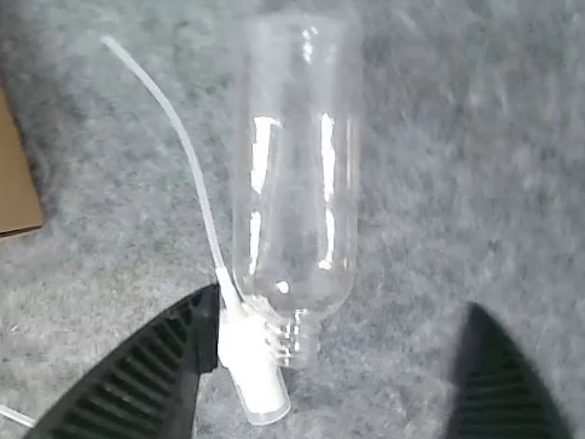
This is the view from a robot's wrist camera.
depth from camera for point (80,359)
231 mm
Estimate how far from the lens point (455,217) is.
201 mm
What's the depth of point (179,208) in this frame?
218 mm
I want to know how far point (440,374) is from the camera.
206 mm
